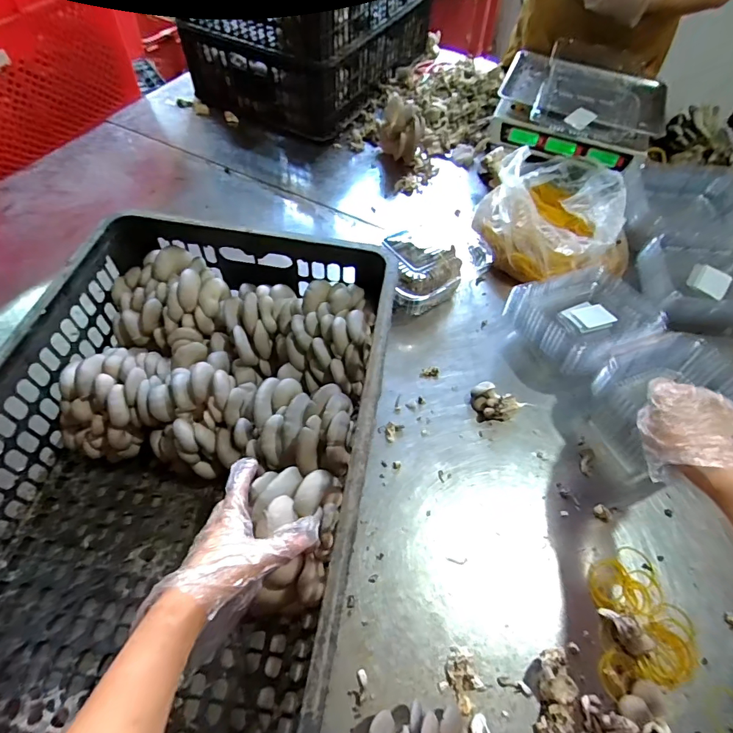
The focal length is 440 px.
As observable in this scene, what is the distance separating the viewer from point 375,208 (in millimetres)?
857

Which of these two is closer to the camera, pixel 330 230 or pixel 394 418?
pixel 394 418

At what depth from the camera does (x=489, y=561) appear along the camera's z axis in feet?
1.70

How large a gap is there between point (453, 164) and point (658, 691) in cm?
91.6

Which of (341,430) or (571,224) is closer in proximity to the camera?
(341,430)

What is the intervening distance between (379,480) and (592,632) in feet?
0.93

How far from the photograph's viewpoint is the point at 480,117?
3.308ft

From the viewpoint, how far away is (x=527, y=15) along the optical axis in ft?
3.62

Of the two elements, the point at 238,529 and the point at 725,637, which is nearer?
the point at 238,529

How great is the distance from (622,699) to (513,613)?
12.2cm

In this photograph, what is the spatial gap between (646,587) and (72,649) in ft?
2.06

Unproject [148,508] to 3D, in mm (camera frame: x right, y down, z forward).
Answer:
(-264, 172, 528)

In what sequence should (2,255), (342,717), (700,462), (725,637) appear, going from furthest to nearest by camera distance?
(2,255), (725,637), (342,717), (700,462)

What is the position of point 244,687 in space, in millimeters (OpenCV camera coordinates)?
(-123, 324, 441)

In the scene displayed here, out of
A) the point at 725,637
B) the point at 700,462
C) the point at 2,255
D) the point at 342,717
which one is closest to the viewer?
the point at 700,462

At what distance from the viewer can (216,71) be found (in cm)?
95.3

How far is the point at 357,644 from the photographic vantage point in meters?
0.47

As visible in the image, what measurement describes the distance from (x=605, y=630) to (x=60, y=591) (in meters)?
0.60

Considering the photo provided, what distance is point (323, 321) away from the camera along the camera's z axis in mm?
550

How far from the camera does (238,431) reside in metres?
0.51

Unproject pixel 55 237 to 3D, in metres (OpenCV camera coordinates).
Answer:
(-0.536, -0.223, 0.754)

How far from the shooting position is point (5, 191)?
32.39 inches

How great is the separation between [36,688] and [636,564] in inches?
25.78
